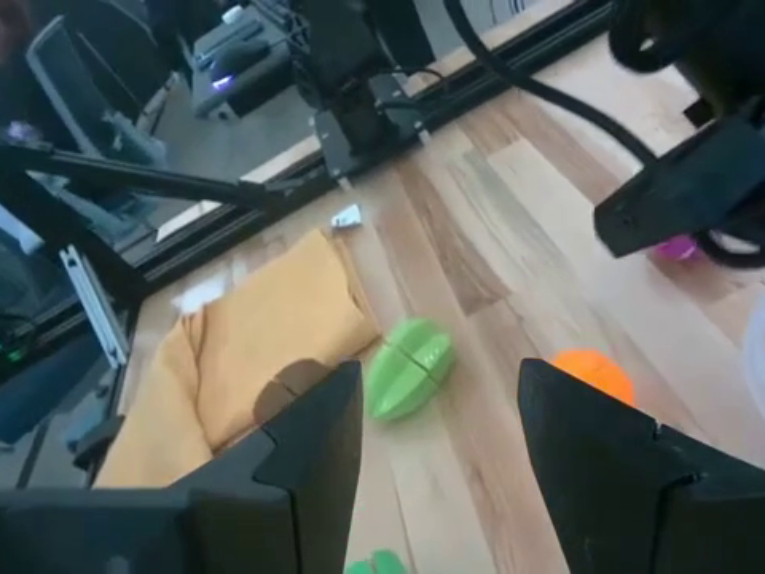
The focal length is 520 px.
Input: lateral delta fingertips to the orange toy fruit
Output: right: 9.5 cm
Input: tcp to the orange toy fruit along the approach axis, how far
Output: 15.5 cm
